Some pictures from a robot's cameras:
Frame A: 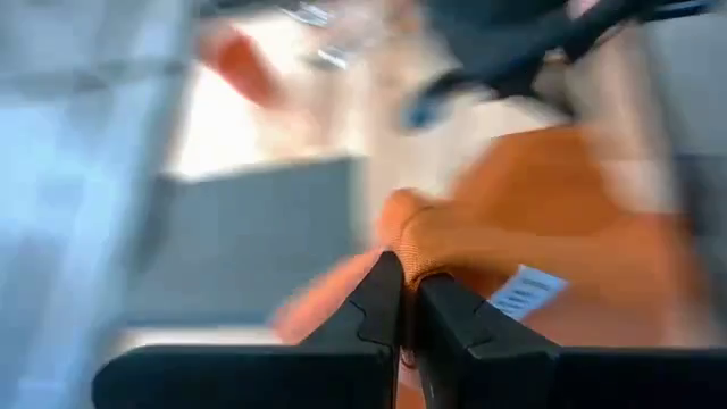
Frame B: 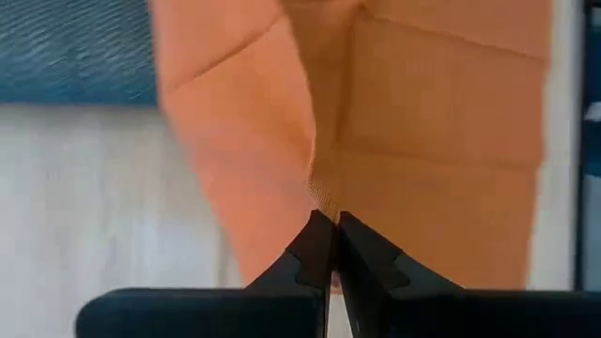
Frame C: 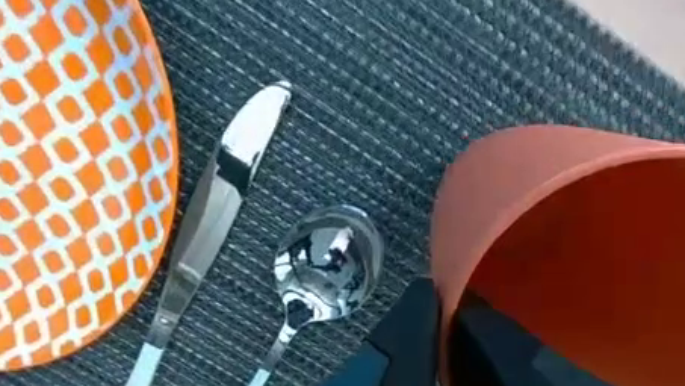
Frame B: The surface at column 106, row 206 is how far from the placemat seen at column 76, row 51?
101 mm
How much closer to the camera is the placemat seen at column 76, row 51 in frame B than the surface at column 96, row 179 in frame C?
37 mm
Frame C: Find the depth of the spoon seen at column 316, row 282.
214 mm
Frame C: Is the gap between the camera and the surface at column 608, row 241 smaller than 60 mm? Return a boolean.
False
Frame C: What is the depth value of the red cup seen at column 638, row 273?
140 mm
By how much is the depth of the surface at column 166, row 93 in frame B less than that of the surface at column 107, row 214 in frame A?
441 mm
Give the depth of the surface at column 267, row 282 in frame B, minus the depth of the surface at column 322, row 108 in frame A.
-537 mm
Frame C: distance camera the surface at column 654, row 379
114 mm
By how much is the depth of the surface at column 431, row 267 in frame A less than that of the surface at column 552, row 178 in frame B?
216 mm
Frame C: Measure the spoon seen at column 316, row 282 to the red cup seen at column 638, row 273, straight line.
126 mm
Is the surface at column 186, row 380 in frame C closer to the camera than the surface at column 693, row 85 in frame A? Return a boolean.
True
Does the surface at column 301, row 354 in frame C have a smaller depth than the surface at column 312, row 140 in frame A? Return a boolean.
True
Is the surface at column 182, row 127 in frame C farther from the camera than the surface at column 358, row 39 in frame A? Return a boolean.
False
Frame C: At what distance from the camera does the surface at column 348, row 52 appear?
190 mm
